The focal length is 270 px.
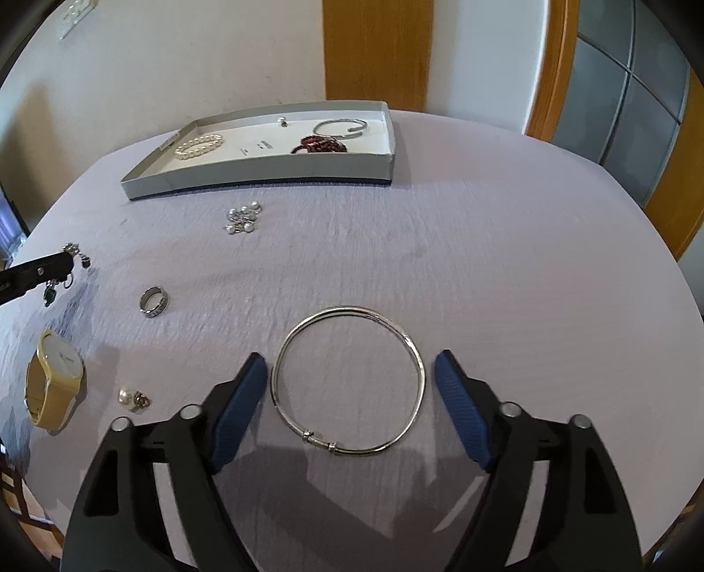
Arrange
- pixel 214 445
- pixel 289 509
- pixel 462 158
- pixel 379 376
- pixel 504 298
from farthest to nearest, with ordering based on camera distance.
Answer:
pixel 462 158
pixel 504 298
pixel 379 376
pixel 289 509
pixel 214 445

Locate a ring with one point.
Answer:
(154, 302)

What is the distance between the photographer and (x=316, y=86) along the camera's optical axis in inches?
14.18

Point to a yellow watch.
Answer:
(53, 381)

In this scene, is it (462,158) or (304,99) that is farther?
(304,99)

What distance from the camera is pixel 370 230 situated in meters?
0.180

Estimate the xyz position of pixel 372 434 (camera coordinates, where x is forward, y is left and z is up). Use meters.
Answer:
(0.104, -0.009, -0.064)

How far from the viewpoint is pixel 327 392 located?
11.6 cm

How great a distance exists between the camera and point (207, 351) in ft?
0.416

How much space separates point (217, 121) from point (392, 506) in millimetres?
478

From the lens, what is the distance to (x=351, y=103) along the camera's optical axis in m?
0.310

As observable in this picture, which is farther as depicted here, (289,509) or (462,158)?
(462,158)

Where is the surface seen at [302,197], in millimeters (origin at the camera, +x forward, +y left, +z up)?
(205, 38, 71)

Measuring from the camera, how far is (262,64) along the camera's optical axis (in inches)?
12.72

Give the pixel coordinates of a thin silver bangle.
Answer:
(416,352)

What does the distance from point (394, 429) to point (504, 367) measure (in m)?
0.066

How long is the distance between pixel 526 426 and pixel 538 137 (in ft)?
1.709

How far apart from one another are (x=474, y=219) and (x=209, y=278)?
195mm

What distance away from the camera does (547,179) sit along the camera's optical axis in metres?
0.250

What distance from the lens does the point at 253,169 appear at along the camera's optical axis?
0.206 metres
